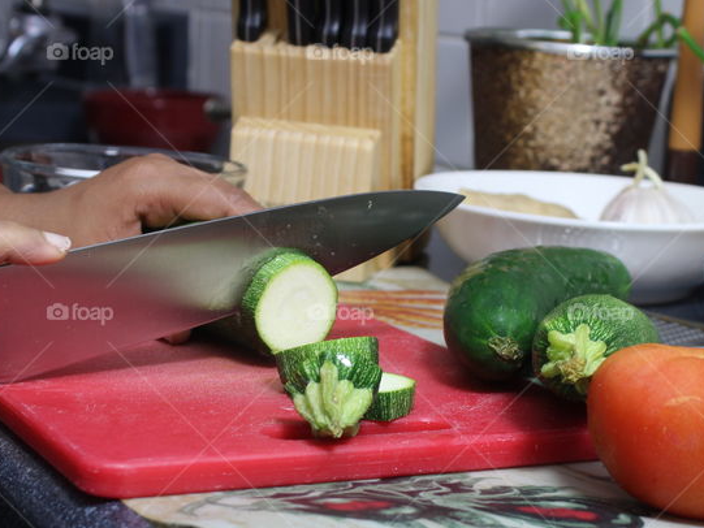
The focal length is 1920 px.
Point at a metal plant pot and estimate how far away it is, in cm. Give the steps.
Location: (562, 102)
Endpoints: (471, 96), (661, 104)
Size in the image = sqrt((661 - 471)^2 + (104 - 96)^2) = 190 px
Real size: about 10.7 cm
Depth = focal length * real size / size in the image = 1920 * 10.7 / 190 = 108.1 cm
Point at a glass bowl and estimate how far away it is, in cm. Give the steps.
Location: (93, 163)
Endpoints: (4, 165), (243, 165)
Size in the image = 243 - 4 = 239 px
Real size: about 13.2 cm
Depth = focal length * real size / size in the image = 1920 * 13.2 / 239 = 106.0 cm
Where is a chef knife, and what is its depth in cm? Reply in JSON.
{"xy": [159, 280], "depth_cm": 82.2}
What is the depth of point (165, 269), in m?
0.822
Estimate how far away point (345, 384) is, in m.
0.740
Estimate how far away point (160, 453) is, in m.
0.728
